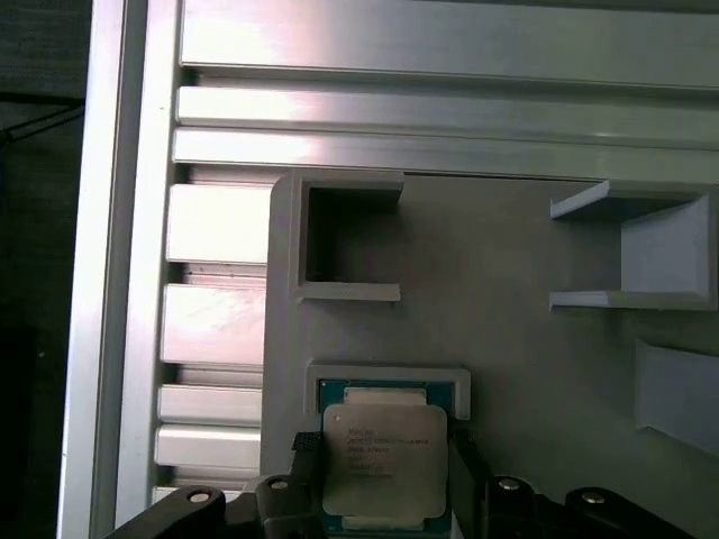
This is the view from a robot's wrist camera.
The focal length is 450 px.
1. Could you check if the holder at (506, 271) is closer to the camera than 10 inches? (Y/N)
Y
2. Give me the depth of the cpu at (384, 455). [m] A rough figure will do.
0.15 meters
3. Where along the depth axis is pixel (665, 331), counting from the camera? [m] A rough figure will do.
0.17 meters
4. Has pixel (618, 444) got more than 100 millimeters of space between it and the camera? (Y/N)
Y
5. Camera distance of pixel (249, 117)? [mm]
180 millimeters
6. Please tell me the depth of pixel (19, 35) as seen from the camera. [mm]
1080 millimeters
